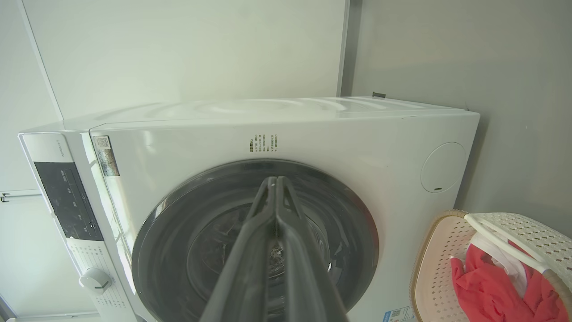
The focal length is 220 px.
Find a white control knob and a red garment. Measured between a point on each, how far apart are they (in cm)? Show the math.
White control knob: at (94, 280), depth: about 44.3 cm
Red garment: at (491, 302), depth: about 36.1 cm
Gap across the image: about 74.8 cm
Depth gap = 44.3 - 36.1 = 8.2 cm
Straight-line distance = sqrt(gap across the image^2 + depth gap^2) = sqrt(74.8^2 + 8.2^2) = 75.2 cm
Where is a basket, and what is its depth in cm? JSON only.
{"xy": [456, 226], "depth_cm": 40.9}
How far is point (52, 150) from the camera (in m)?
0.366
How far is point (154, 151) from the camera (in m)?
0.357
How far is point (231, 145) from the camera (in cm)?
37.1
